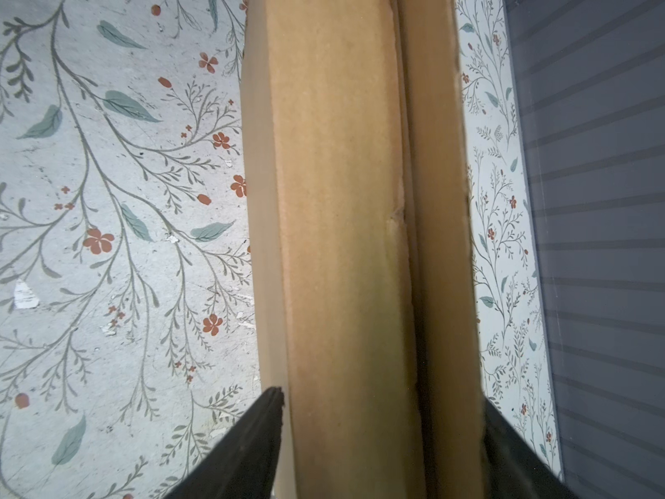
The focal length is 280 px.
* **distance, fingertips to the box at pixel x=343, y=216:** 60mm
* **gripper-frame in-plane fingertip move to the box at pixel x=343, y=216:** left: 9mm, then up: 52mm
